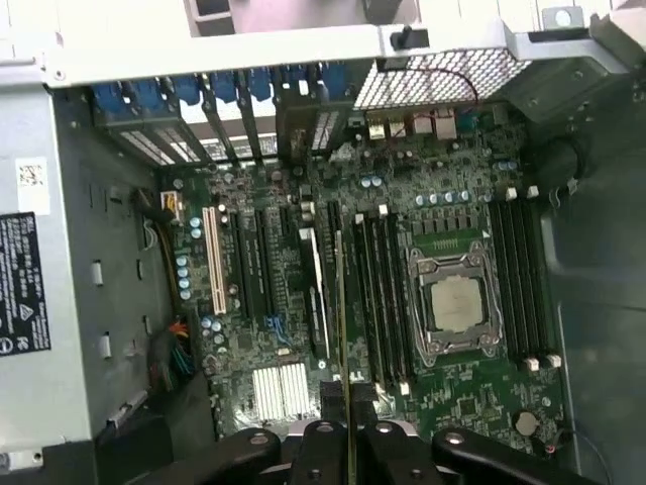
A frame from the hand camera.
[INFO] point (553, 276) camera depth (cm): 35.4
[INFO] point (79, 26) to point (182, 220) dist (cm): 19.9
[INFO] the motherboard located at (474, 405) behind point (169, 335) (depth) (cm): 7.5
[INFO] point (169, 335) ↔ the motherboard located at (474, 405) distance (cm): 26.4
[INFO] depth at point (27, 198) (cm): 18.2
